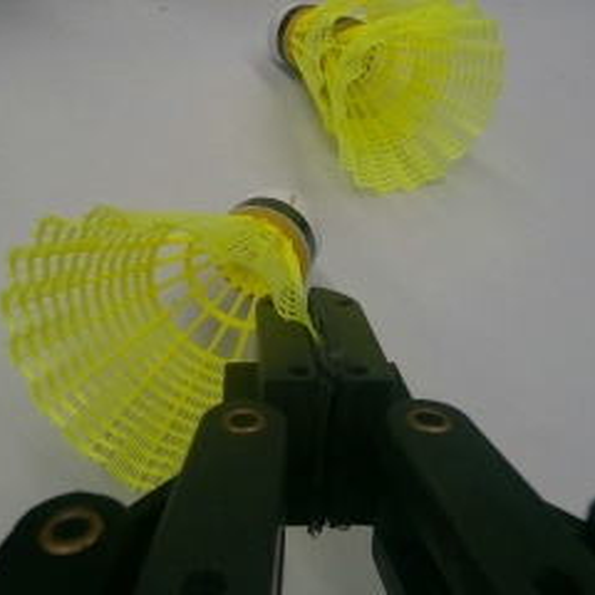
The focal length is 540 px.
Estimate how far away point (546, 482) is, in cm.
13.5
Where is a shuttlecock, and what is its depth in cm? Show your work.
Location: (397, 60)
Edge pixels: (311, 96), (497, 96)
Size in the image = 497 − 311 = 186 px
True size ≈ 6.7 cm
Distance from the camera = focal length × true size / size in the image = 540 × 6.7 / 186 = 19.5 cm
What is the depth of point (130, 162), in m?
0.198
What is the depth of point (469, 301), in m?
0.172
